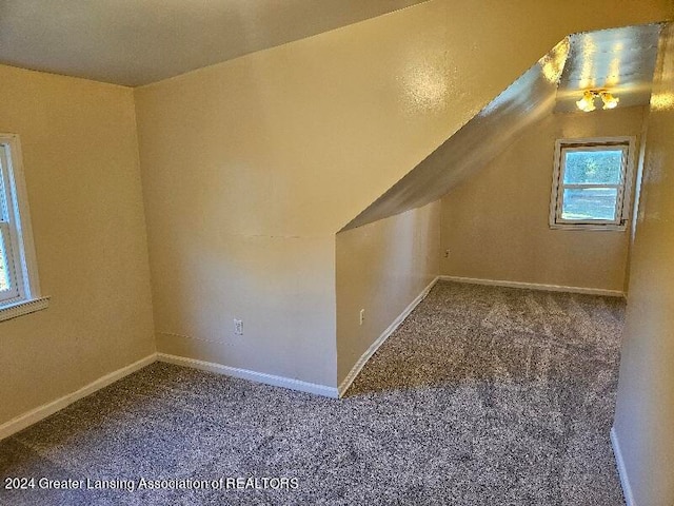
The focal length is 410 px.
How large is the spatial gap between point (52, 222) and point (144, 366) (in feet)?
4.34

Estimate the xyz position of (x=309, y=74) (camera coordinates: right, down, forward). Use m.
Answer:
(-0.17, -1.07, 2.46)

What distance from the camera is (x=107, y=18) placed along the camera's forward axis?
187 centimetres

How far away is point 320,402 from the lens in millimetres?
2719

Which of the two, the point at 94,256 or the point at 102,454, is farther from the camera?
the point at 94,256

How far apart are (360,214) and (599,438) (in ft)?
6.10

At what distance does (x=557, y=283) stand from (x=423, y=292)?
1842 mm

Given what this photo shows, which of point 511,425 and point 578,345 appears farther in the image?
point 578,345

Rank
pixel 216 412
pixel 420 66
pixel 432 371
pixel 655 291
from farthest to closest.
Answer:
pixel 432 371
pixel 216 412
pixel 420 66
pixel 655 291

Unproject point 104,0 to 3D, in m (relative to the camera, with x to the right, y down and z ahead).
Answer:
(-0.96, -1.05, 1.71)

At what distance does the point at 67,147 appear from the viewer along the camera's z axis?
8.63ft

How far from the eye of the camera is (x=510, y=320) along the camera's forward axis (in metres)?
4.26

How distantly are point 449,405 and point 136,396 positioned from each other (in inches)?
82.8

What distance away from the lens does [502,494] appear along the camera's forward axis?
191 cm

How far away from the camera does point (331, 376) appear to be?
278cm

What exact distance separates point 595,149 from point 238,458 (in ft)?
17.0

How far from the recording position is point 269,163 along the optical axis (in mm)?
2676

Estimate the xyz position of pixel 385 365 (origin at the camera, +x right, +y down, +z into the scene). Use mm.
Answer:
(386, 885, 3240)

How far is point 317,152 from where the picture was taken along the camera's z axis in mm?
2521

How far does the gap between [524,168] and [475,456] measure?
13.8 ft

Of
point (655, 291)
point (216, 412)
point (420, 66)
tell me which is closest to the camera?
point (655, 291)

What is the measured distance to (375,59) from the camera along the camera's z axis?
228 cm

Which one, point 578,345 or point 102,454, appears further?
point 578,345
